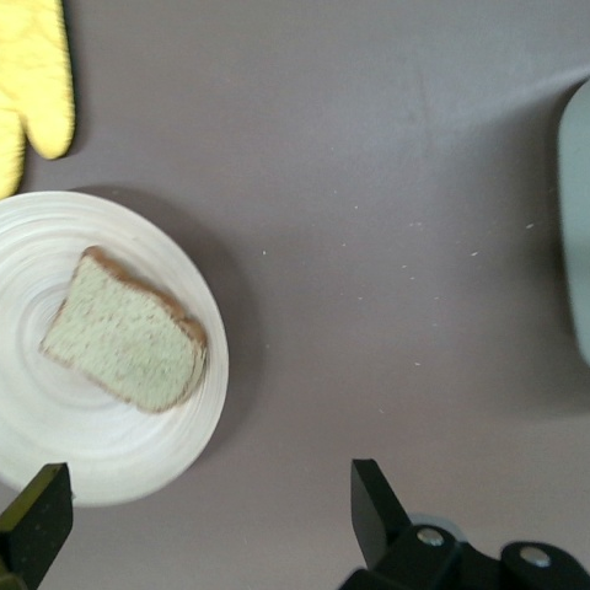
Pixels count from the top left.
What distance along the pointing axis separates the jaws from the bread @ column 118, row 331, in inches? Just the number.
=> 10.2
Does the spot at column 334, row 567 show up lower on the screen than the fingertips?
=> Yep
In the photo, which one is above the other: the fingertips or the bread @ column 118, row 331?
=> The bread @ column 118, row 331
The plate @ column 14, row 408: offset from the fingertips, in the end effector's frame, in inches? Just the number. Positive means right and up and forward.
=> -8.4, -3.4, 11.8
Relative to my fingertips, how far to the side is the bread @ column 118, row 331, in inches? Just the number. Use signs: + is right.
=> -3.8
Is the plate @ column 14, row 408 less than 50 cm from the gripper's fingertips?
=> Yep
